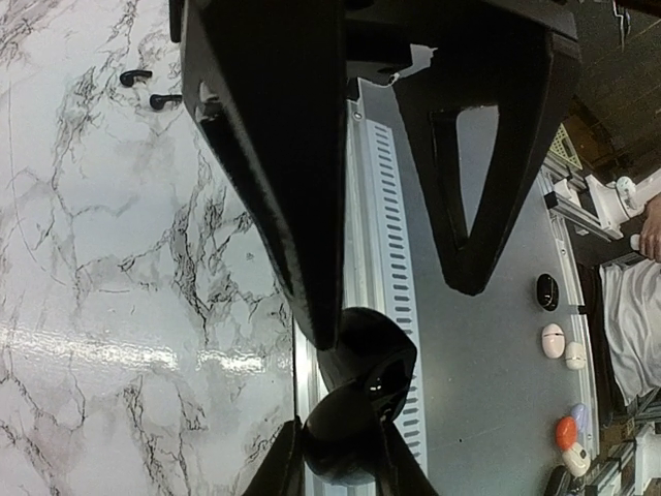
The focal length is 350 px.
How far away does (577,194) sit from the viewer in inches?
28.34

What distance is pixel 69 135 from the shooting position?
217 mm

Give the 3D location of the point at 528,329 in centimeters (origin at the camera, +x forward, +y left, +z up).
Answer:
(42.0, -26.1, -10.1)

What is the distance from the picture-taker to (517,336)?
40.3 centimetres

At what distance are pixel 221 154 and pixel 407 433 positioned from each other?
0.940 feet

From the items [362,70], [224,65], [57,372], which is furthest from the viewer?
[57,372]

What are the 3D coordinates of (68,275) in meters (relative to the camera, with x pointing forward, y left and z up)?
(0.193, 0.186, -0.014)

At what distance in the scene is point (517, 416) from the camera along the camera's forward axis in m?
0.360

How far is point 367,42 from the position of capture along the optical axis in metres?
0.091

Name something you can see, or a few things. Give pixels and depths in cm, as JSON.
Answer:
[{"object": "case", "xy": [350, 440], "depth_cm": 7.8}]

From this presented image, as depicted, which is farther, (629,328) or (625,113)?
(625,113)

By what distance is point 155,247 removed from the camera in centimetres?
23.1

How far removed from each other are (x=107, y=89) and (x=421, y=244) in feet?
1.148

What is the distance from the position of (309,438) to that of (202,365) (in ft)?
0.550

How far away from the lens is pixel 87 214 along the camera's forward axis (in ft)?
0.692

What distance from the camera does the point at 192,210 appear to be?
0.254 meters

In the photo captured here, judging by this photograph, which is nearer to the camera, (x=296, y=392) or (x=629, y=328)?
(x=296, y=392)

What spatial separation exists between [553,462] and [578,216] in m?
0.492
